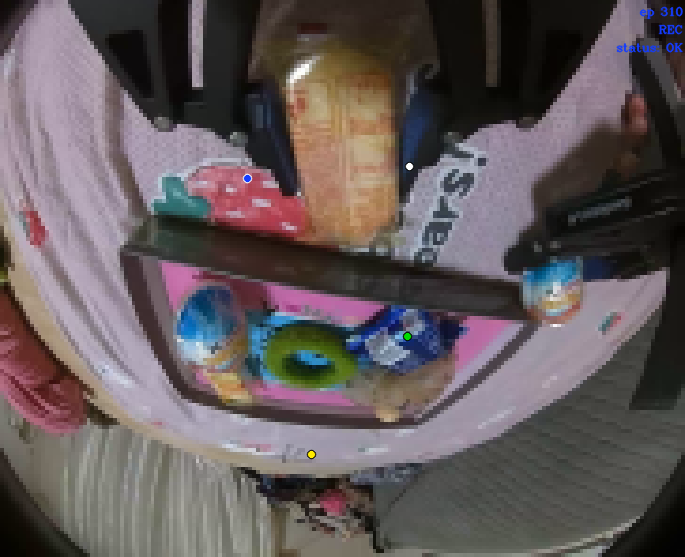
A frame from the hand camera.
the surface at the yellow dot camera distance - 50.1 cm
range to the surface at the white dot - 9.3 cm
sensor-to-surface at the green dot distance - 16.6 cm
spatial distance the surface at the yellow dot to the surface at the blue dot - 64.2 cm
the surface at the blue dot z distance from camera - 12.1 cm
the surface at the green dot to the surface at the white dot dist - 11.5 cm
